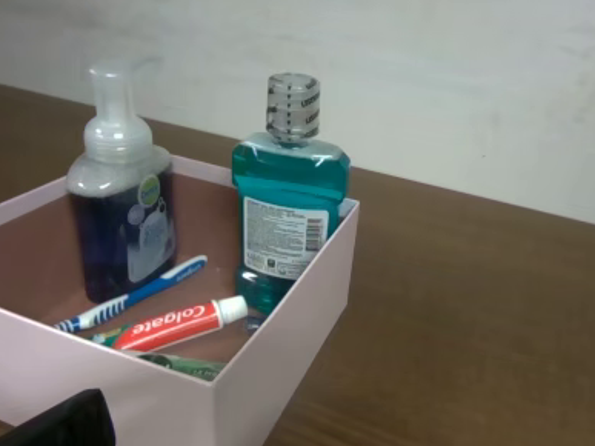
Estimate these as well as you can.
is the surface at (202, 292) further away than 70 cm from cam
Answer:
No.
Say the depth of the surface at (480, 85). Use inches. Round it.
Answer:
Around 21 in.
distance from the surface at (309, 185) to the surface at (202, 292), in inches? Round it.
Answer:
Around 5 in.
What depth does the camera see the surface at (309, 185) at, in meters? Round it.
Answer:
Around 0.32 m.
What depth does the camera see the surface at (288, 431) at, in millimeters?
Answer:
Around 290 mm.
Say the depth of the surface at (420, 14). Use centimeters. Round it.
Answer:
Around 54 cm.
